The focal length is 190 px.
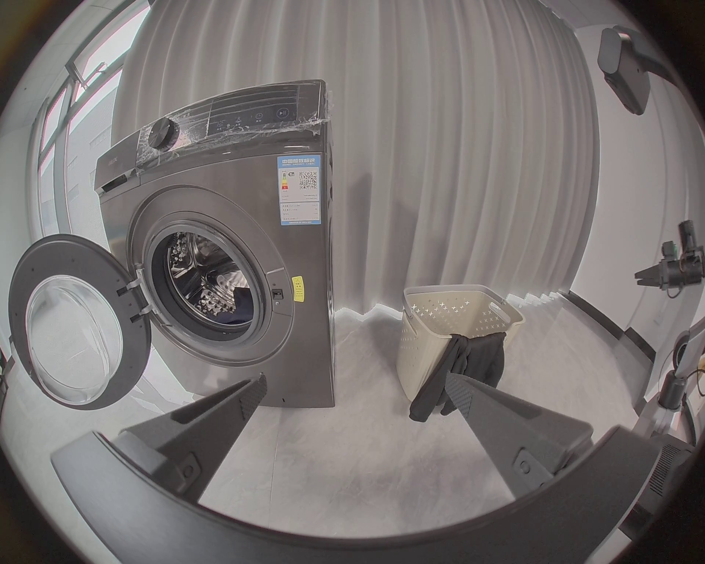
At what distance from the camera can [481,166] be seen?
0.76m

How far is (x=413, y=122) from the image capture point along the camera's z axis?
66.7 centimetres

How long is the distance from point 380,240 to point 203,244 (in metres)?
0.78

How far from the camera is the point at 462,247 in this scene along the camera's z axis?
0.95 metres

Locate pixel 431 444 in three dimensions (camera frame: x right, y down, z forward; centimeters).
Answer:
(25.0, 51.6, 46.0)

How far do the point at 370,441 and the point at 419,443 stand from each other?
157 mm

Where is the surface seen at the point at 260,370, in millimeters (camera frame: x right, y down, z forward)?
(-251, 245, 462)

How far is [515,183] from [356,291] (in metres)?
1.08

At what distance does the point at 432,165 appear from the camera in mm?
734

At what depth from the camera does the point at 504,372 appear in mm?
675

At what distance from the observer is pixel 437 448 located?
17.48 inches

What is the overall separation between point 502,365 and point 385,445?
0.44m

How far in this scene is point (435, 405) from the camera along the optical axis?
44.0 centimetres

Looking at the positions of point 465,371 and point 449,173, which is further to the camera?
point 449,173

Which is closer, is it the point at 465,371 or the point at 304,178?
the point at 304,178

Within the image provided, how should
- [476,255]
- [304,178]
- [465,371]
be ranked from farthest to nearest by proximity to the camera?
[476,255]
[465,371]
[304,178]

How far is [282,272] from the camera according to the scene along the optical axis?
34.4cm

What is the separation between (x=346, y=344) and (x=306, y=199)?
73.7 centimetres

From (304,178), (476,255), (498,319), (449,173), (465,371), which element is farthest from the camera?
(476,255)

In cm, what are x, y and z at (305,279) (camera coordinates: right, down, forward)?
(-8.8, -0.3, 35.0)

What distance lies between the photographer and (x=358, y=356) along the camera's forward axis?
814 mm

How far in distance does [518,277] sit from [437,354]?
4.039ft

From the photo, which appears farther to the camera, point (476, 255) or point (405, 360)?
point (476, 255)
